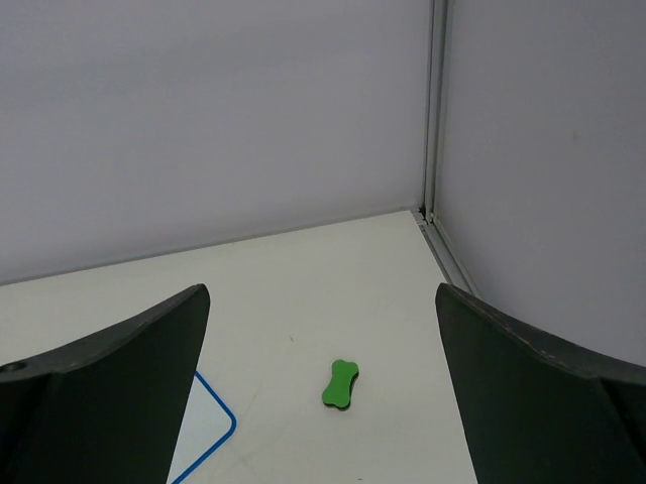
I'd like the distance from the camera to the spot at pixel (534,357). [centimetres]
Answer:
8 centimeters
I'd like the distance from the camera to the spot at pixel (167,262). [centimetres]
Answer:
86 centimeters
I'd like the distance from the camera to the spot at pixel (499,263). [centimetres]
Answer:
63 centimeters
I'd like the distance from the camera to the spot at pixel (476,153). [centimetres]
Answer:
64 centimeters
I'd like the distance from the camera to the spot at pixel (451,390). [centimetres]
Answer:
56 centimeters
I'd like the distance from the camera to the spot at pixel (385,269). [centimetres]
Answer:
75 centimeters
Please verify whether the lens is less than 39 centimeters from the spot at pixel (224,86). Reply YES or NO.
Answer:
NO
